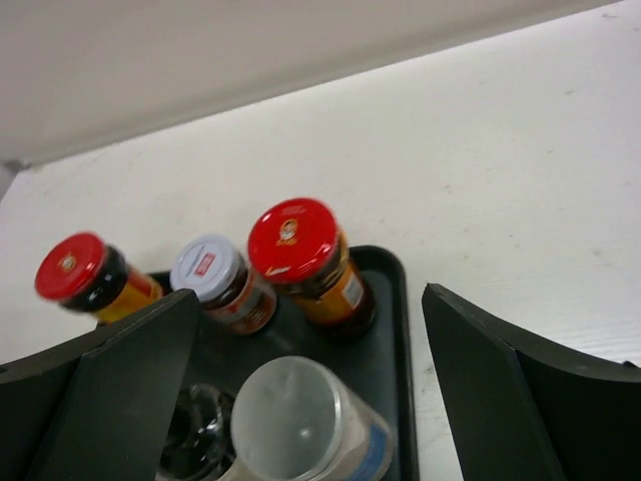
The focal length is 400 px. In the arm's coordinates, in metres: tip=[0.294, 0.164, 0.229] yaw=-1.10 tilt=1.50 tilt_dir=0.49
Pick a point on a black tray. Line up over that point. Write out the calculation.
Black tray: at (373, 365)
Where the gripper would land: (402, 413)
Gap right in the image ~ -0.022 m
Gap up in the image ~ 0.041 m
Image right, in the arm's axes = (cos(yaw), sin(yaw)) = (cos(-1.10), sin(-1.10)) = (0.454, -0.891)
Image up, in the arm's axes = (-sin(yaw), cos(yaw)) = (0.891, 0.454)
Move = gap right * image right + gap up * image up = -0.022 * (0.454, -0.891) + 0.041 * (0.891, 0.454) = (0.027, 0.038) m
Goal = tip + move = (0.294, 0.164) + (0.027, 0.038) = (0.321, 0.202) m
Distance to move = sqrt(0.027**2 + 0.038**2) = 0.047 m
Already lined up (within 0.02 m)? 0.047 >= 0.02, so no
